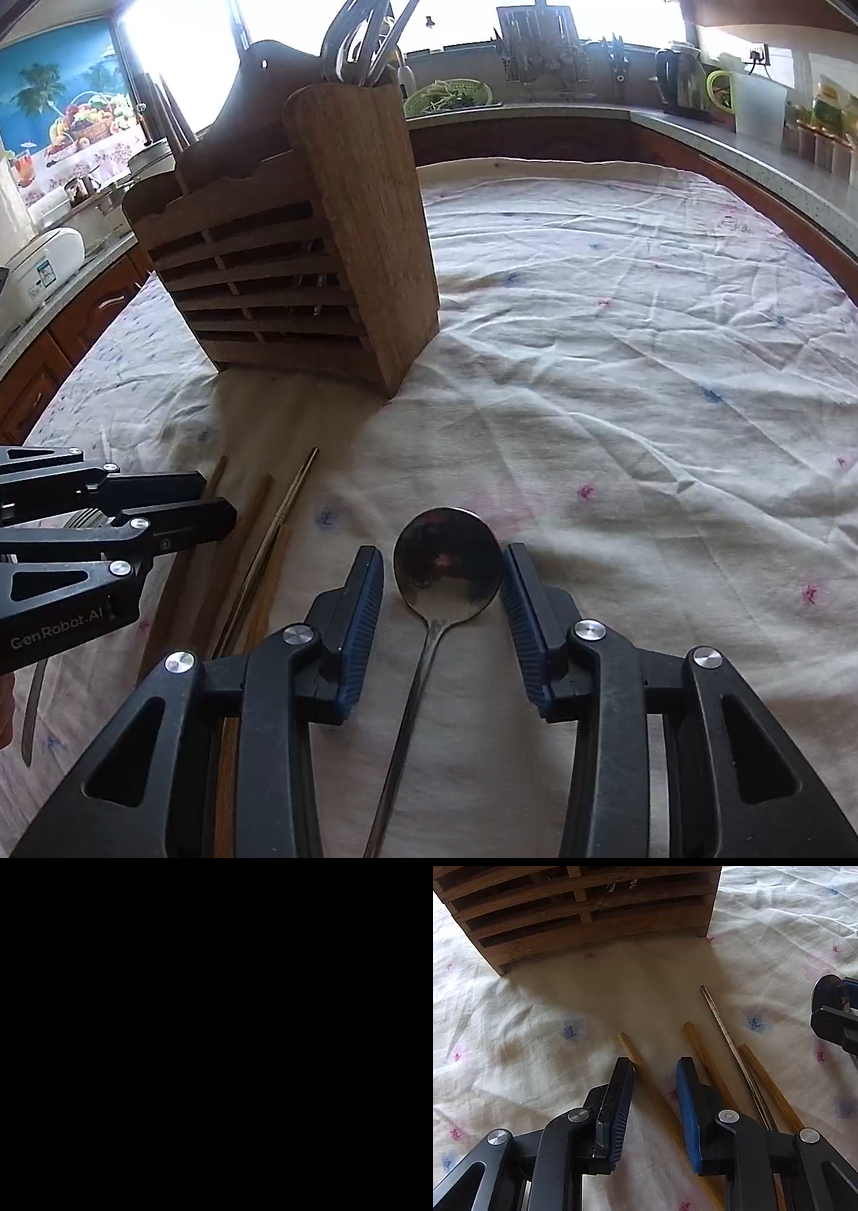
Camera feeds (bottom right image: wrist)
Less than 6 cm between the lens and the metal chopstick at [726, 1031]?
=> No.
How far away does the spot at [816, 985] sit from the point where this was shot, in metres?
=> 0.130
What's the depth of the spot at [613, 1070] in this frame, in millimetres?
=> 130
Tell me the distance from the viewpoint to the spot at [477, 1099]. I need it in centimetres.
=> 12.4
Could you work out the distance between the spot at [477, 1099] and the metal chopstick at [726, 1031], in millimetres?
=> 138
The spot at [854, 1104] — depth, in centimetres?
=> 11.6
